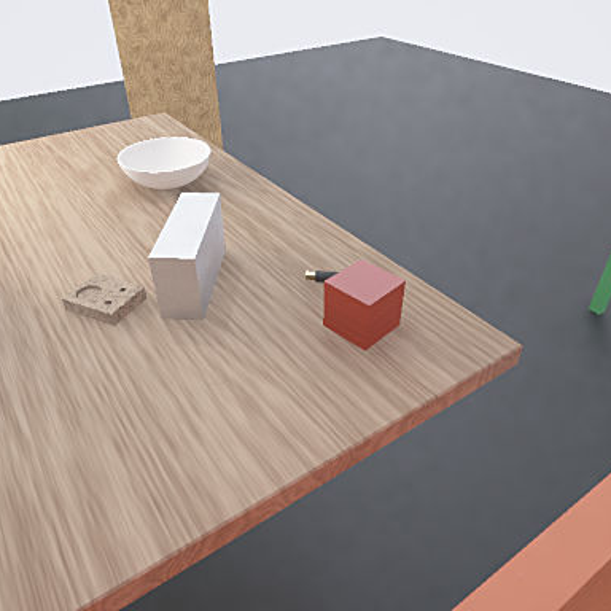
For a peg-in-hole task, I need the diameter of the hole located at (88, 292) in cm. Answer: 2.9 cm
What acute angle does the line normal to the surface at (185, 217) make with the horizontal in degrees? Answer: 90 deg
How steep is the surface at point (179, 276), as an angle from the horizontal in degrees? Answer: 90 deg
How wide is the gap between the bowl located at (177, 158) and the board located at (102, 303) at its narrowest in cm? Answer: 23.3 cm
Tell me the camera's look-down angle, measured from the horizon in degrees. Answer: 37 deg
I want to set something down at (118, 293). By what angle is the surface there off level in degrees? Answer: 0 deg
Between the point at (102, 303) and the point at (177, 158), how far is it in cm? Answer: 42.5 cm
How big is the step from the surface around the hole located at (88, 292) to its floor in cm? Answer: 0.4 cm
